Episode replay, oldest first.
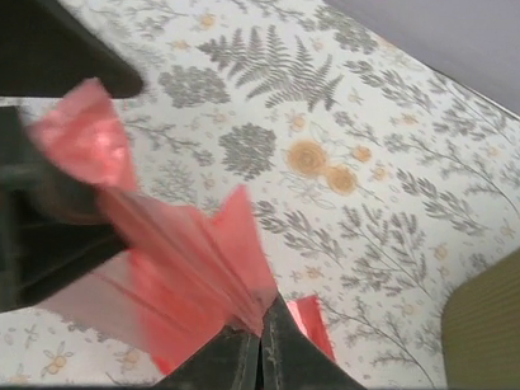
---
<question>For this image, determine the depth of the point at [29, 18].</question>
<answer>20.2 cm</answer>
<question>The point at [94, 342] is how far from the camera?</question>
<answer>42.3 cm</answer>
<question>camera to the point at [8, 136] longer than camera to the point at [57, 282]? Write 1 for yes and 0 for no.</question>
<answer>0</answer>
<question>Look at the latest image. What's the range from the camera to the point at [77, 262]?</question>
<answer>19.4 cm</answer>
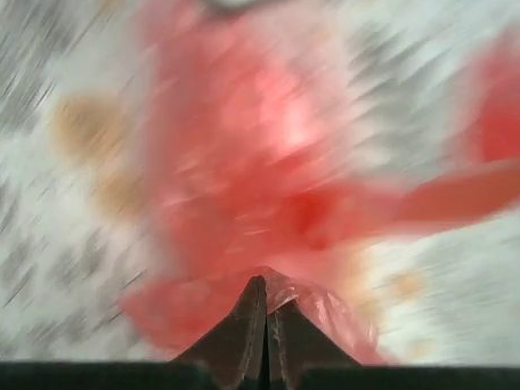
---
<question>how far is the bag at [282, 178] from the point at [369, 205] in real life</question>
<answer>6.4 cm</answer>
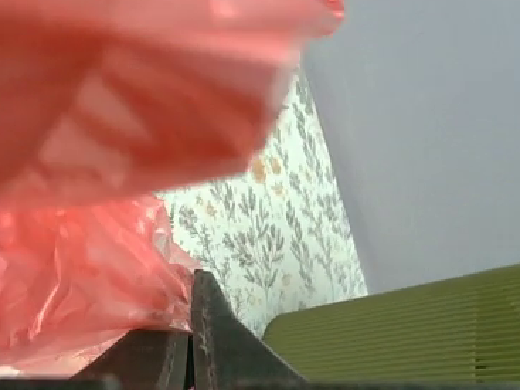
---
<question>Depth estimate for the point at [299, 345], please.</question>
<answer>49.3 cm</answer>
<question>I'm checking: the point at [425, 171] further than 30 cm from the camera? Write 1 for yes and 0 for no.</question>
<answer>1</answer>
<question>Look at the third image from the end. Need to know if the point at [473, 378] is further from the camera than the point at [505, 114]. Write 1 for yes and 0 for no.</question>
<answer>0</answer>
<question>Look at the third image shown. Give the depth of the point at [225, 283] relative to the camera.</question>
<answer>50.4 cm</answer>
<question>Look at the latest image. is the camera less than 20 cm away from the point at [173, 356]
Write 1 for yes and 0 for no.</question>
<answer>1</answer>
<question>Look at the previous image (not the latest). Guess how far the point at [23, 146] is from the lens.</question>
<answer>24.9 cm</answer>
